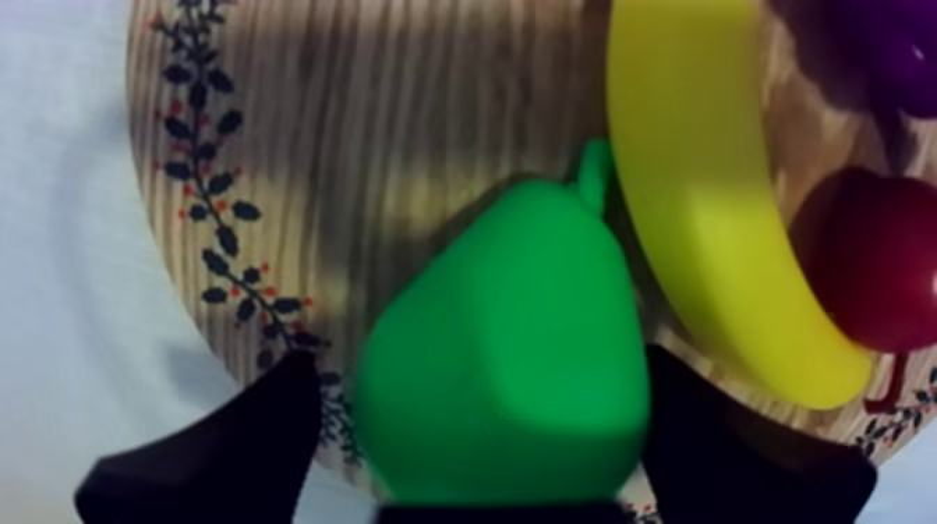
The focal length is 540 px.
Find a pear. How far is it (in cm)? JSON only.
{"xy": [509, 312], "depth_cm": 10.5}
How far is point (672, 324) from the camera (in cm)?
15.6
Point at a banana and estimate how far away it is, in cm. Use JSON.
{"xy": [699, 183], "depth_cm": 10.2}
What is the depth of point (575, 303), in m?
0.108
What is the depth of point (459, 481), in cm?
10.3
